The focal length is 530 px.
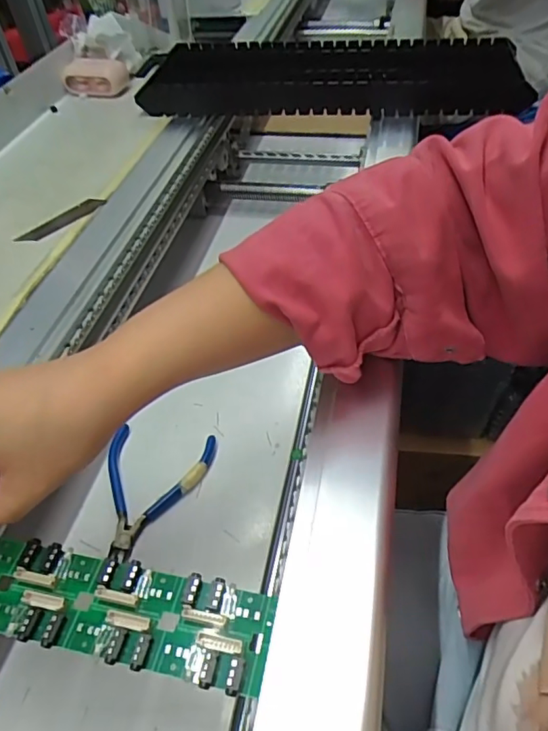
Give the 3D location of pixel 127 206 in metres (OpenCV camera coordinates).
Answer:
(-0.132, -0.143, 0.474)

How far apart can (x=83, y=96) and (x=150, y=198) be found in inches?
9.77

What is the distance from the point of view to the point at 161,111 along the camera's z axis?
58.9 cm

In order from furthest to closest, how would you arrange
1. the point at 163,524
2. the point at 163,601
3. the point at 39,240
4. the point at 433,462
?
the point at 433,462, the point at 39,240, the point at 163,524, the point at 163,601

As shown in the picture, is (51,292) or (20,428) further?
(51,292)

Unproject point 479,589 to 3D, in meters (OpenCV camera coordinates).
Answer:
(0.132, 0.145, 0.340)

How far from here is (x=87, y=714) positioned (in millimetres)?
311

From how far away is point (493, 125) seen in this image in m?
0.272

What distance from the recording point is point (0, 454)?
22.8cm

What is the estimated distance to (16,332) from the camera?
1.188ft

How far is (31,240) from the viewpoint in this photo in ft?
1.463

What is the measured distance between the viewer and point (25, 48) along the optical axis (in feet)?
3.116

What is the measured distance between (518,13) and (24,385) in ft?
4.252

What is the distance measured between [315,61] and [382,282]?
0.444m

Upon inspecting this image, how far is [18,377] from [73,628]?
117mm

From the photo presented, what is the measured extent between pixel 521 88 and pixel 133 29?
49.3 cm

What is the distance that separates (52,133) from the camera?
569 millimetres

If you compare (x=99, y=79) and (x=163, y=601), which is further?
(x=99, y=79)

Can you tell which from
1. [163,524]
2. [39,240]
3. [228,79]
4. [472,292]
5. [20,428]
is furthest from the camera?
[228,79]

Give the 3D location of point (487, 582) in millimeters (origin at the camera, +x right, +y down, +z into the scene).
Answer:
(134, 137, 332)

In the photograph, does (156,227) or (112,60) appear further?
(112,60)

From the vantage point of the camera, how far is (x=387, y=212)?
257 millimetres

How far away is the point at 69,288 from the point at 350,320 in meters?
0.236
